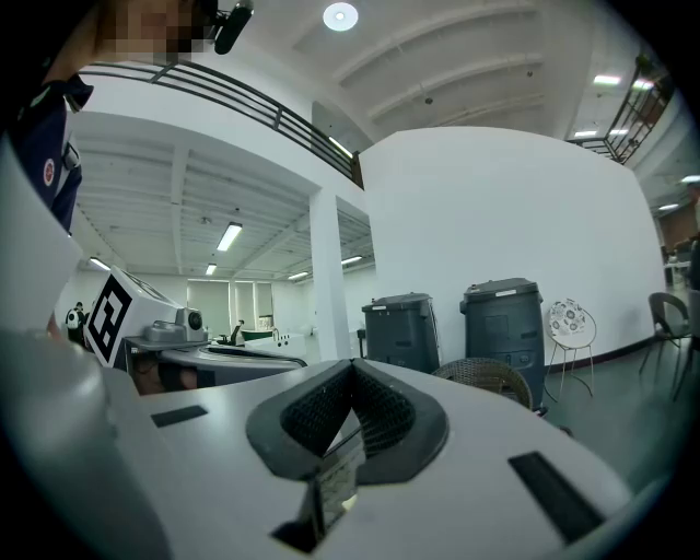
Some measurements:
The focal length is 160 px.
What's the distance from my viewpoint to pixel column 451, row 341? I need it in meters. 1.640
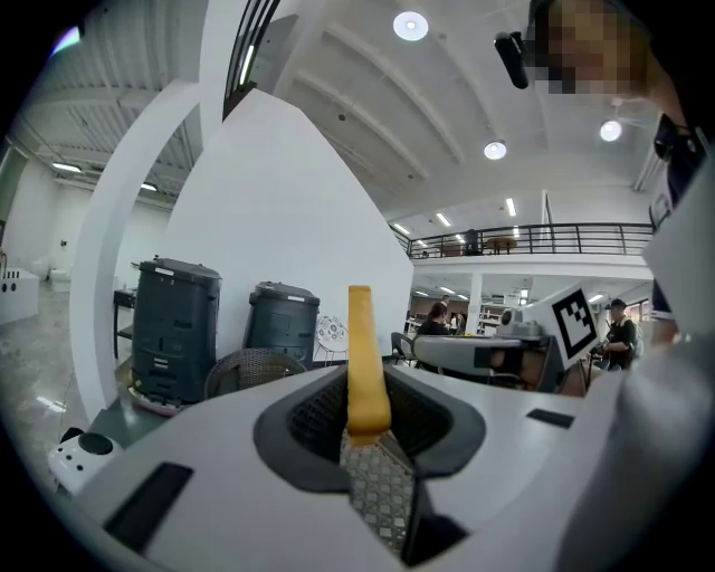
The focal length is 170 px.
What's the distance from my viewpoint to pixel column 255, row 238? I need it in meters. 1.699
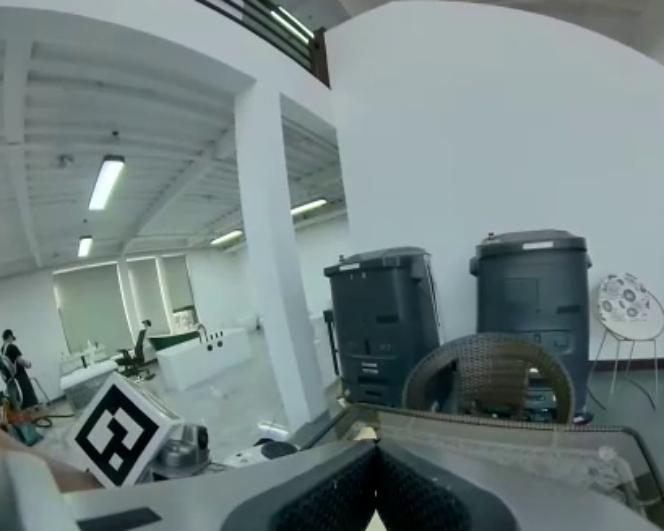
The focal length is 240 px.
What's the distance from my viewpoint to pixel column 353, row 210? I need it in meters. 2.280
